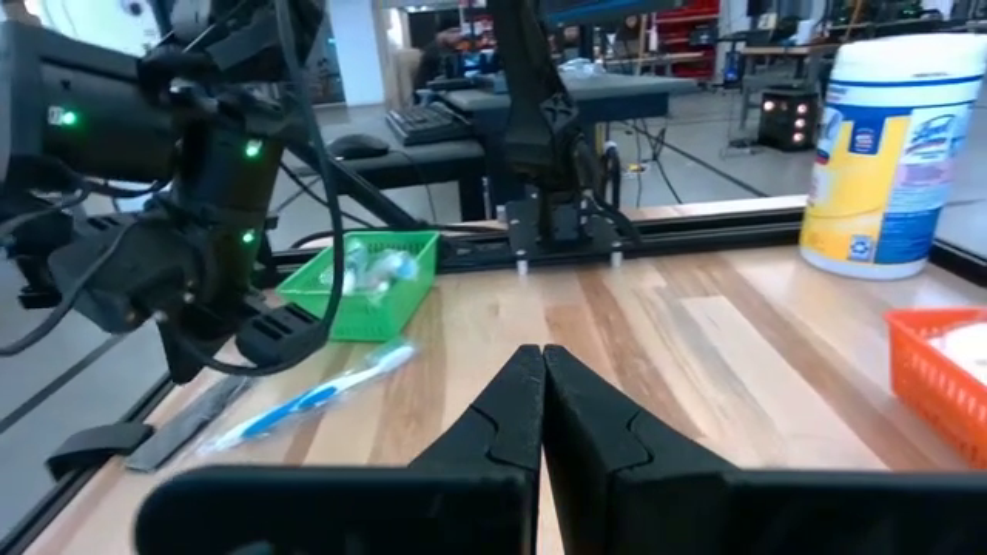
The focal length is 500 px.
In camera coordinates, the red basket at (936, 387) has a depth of 295 millimeters.
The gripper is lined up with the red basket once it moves 251 millimeters right and 108 millimeters down.
